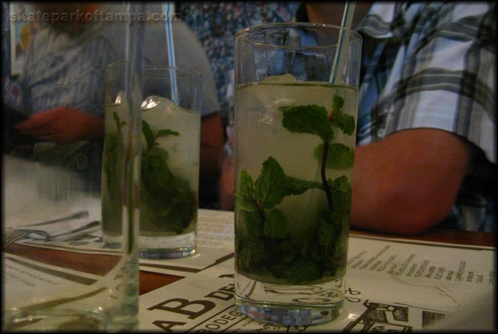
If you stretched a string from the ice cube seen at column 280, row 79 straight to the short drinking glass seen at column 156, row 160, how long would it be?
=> Around 16.7 cm
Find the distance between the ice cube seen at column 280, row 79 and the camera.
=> Around 36.2 cm
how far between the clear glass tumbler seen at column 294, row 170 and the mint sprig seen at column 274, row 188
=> Around 1.4 cm
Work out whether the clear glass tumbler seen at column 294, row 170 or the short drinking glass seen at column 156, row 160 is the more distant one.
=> The short drinking glass
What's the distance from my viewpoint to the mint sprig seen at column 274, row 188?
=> Around 35.4 cm
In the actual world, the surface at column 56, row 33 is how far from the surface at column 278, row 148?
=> Around 12.1 cm
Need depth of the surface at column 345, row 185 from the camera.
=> Around 36.9 cm
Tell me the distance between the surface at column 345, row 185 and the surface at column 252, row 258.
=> Around 6.2 cm
